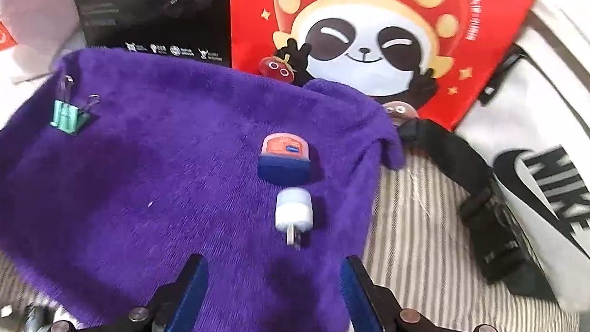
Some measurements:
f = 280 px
Q: Do you know how wide the white charger near column 295, row 215 is? [m]
A: 0.022 m.
Q: I'm curious how long the white charger near column 295, row 215 is.
[A] 0.076 m
[B] 0.036 m
A: B
Q: How far off is the white charger near column 295, row 215 from whoever took this picture?
[A] 0.113 m
[B] 0.166 m
A: B
